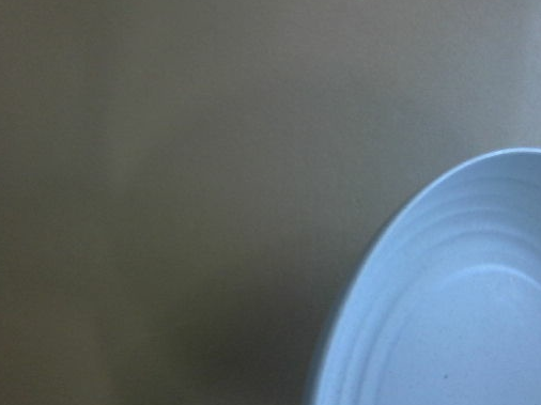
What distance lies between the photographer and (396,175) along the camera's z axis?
0.912 ft

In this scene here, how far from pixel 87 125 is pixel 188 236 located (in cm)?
6.8

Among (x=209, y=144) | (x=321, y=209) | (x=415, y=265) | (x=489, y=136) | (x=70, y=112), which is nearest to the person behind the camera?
(x=415, y=265)

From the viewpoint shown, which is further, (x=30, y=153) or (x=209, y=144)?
(x=209, y=144)

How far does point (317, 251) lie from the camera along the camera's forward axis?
0.261m

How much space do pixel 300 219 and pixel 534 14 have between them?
20.4 centimetres

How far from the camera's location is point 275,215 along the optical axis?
0.253m

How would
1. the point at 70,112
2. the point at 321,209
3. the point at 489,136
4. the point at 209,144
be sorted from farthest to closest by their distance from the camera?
the point at 489,136
the point at 321,209
the point at 209,144
the point at 70,112

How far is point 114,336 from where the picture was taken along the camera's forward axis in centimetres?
22.3

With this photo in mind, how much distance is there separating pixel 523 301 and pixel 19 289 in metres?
0.217

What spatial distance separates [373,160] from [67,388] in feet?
0.617

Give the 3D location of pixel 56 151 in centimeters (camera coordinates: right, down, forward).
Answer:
(-9.4, -2.2, 21.6)

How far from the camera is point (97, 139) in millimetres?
223

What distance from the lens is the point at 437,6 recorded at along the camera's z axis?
0.289 meters

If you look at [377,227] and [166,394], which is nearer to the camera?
[166,394]

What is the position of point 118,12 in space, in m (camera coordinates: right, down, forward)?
(-0.069, -0.087, 0.227)

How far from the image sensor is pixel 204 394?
0.239 m

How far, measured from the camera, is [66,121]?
0.716ft

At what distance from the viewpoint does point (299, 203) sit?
258 mm

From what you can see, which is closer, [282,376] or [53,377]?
[53,377]

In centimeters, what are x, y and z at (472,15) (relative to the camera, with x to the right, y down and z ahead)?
(11.9, -11.1, 29.8)

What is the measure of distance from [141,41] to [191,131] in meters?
0.047

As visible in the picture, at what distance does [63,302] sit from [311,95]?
15.6 centimetres
